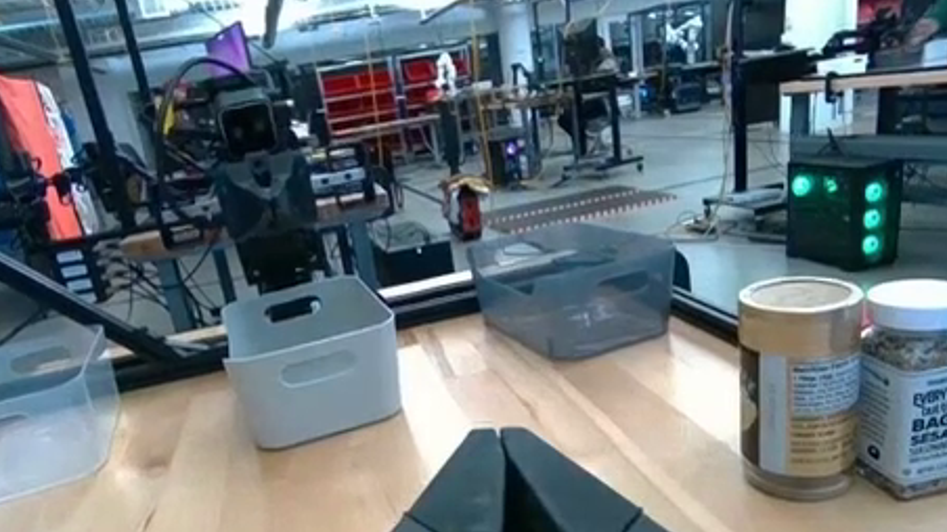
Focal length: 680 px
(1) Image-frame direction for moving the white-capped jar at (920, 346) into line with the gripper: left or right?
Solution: Left
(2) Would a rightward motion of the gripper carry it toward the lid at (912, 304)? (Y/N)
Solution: Y
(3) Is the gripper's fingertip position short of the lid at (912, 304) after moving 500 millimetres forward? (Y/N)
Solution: N
